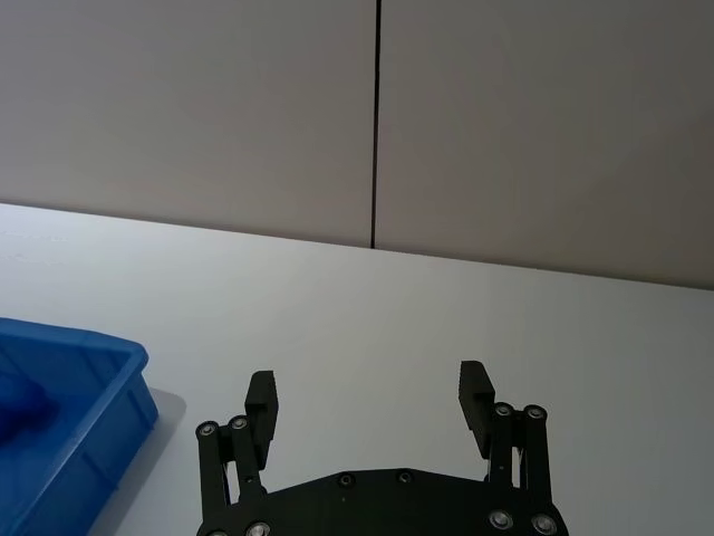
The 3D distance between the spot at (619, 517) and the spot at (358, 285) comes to 286 mm.
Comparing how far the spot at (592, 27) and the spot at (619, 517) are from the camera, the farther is the spot at (592, 27).
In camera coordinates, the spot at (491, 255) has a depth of 489 mm.
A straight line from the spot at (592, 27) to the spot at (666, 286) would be 273 mm long.
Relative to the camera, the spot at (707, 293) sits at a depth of 443 mm.
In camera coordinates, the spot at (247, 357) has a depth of 392 mm.
